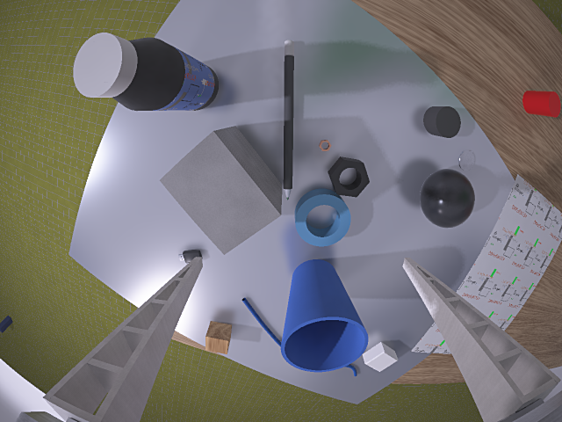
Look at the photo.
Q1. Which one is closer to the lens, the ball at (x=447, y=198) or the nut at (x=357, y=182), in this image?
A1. That would be the ball.

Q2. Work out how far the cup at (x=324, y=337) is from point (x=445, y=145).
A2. It's about 22.8 centimetres.

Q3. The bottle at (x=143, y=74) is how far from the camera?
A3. Approximately 10.4 centimetres.

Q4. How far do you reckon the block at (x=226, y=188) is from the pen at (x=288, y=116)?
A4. 9.2 centimetres or so.

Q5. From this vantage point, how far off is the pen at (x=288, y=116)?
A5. I'd say 21.7 centimetres.

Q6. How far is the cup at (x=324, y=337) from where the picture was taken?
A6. Its depth is about 23.5 centimetres.

